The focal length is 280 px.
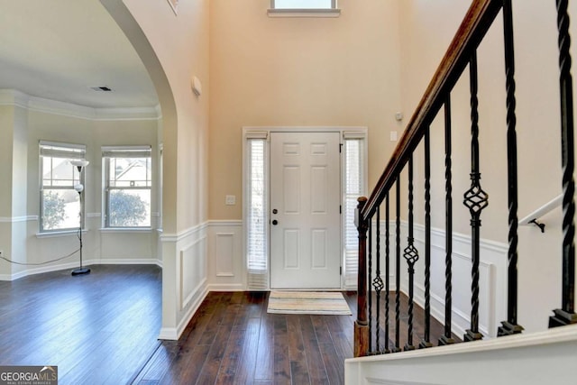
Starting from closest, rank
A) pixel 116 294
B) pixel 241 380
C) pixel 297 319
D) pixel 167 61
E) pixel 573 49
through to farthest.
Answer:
pixel 573 49
pixel 241 380
pixel 167 61
pixel 297 319
pixel 116 294

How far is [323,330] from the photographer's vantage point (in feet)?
8.46

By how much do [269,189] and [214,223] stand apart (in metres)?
0.82

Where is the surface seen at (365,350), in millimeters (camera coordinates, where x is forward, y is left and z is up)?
(1503, -417, -854)

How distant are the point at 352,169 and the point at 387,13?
2.10 m

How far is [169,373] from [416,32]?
13.4 feet

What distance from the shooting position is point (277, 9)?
11.7 feet

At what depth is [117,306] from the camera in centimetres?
309

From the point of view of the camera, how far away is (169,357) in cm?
214

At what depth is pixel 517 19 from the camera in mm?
1824

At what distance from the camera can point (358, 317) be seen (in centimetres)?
159

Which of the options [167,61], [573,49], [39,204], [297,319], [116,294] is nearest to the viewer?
[573,49]

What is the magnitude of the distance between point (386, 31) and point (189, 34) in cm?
248

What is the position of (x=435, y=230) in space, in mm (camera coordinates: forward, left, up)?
(2859, -1508, -390)

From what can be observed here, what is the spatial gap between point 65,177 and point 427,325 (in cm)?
565

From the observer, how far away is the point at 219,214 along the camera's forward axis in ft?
11.8

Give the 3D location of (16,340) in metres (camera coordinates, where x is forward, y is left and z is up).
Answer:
(2.35, 2.30, -1.25)

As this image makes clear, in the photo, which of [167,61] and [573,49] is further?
[167,61]

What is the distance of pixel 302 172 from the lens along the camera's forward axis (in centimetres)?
360

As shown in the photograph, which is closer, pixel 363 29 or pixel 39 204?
pixel 363 29

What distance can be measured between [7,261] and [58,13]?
3.68 m

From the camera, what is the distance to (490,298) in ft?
6.77

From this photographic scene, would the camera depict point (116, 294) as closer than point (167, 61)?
No
